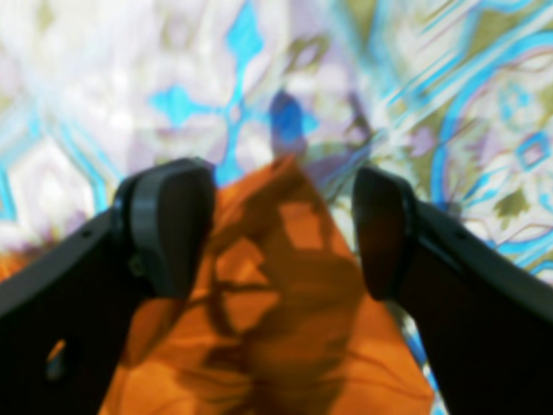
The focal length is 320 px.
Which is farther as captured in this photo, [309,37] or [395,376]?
[395,376]

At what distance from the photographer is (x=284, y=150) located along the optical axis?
12.1cm

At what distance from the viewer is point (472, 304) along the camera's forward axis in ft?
0.213

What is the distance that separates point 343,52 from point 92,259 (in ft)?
0.337

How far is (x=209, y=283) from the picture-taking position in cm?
12.1

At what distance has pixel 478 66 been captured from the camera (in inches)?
4.74

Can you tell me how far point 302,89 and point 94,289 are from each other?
9.1 cm

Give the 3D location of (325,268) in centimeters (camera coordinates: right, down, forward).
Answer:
(1.8, 2.3, 11.9)

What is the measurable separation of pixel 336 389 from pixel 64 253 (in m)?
0.135

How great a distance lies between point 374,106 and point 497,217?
7.7 cm

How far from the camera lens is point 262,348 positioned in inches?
5.19

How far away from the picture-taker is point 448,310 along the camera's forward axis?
0.234 ft

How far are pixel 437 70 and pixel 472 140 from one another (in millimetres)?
32

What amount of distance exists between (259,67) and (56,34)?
0.067 metres

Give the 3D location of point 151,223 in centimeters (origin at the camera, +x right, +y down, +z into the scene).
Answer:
(-3.0, 0.4, 7.6)

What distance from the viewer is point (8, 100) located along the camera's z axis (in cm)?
10.4

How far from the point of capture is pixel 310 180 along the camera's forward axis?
126 mm

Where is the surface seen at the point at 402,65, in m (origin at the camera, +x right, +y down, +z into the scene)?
(0.046, -0.052, 0.117)

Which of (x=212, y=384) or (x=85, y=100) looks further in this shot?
(x=212, y=384)

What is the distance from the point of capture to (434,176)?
0.433 ft
